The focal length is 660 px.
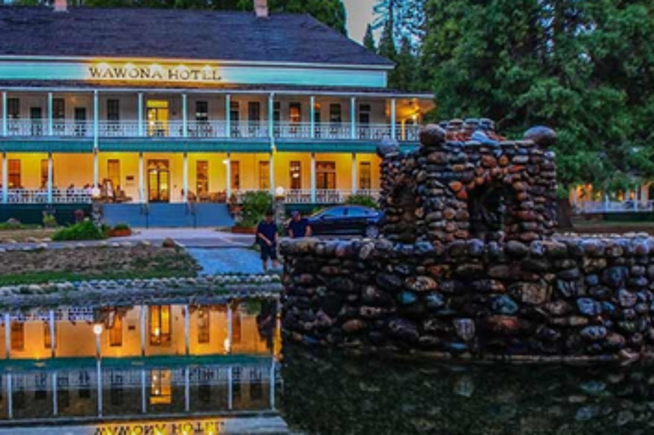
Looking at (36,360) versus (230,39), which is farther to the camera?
(230,39)

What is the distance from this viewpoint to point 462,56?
29059mm

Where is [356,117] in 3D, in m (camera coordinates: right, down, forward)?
(1.71, -6.04, 39.98)

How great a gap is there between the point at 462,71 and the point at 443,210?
22311 millimetres

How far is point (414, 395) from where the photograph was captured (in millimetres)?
6512

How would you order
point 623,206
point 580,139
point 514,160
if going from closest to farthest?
1. point 514,160
2. point 580,139
3. point 623,206

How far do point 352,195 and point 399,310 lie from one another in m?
26.7

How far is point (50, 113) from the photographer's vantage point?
32.4 metres

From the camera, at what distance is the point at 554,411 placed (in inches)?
242

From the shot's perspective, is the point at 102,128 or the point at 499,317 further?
the point at 102,128

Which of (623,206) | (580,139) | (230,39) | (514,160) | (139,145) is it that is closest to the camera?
(514,160)

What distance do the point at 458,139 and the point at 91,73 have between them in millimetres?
30985

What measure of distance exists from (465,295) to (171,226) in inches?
947

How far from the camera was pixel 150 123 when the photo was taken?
35335mm

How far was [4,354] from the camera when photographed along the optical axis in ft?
25.4

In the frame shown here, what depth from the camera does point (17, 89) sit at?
1223 inches

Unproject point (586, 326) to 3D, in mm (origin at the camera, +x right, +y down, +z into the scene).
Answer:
(2946, 1248, 8093)

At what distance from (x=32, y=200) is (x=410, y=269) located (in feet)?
88.1

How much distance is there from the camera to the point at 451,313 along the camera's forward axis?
26.6 feet

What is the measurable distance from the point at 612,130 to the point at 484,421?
2363 cm

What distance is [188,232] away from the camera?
88.8ft

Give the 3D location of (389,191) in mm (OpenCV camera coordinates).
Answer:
(866, -373, 9494)

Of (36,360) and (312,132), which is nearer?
(36,360)
